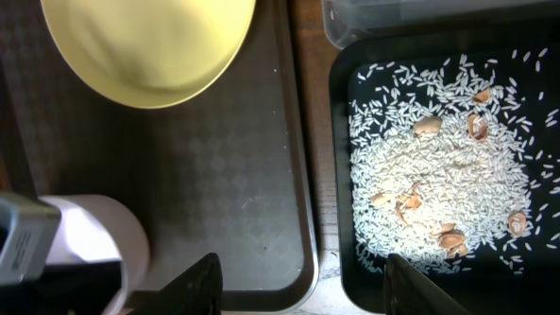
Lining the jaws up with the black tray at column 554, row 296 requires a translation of 18.7 cm to the right and 10.7 cm down.
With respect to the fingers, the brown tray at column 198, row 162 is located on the left.
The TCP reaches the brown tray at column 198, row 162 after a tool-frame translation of 8.8 cm to the left, 3.4 cm down and 17.2 cm forward.
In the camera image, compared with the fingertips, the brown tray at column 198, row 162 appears higher.
